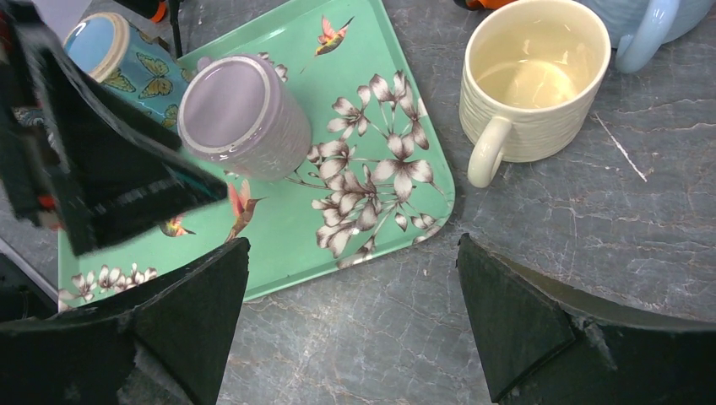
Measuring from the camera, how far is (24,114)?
0.16 m

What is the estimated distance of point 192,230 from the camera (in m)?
0.39

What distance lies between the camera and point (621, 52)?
288 millimetres

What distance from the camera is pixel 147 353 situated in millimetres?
77

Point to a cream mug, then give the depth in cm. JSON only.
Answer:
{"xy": [532, 84], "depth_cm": 31.8}

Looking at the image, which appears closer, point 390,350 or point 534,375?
point 534,375

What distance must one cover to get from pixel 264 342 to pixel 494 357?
0.914ft

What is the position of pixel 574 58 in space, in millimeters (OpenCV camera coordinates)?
(167, -111, 276)

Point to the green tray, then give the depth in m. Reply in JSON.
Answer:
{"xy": [286, 244], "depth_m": 0.356}

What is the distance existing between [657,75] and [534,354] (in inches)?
12.89

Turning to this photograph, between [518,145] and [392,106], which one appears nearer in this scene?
[518,145]

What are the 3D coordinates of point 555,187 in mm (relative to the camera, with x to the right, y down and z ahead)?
(165, -13, 300)

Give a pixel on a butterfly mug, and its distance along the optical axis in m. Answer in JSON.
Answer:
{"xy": [127, 59], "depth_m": 0.332}

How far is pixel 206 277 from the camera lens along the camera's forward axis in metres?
0.11

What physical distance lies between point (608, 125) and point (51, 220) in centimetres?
38.8

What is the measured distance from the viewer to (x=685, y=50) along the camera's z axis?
29.6 cm

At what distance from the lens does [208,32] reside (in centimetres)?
46.4

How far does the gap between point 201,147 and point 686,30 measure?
0.41 meters

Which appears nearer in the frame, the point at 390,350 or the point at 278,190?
the point at 390,350

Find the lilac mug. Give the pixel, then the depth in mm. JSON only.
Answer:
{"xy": [244, 115], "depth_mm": 306}

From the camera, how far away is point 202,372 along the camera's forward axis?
0.10 m
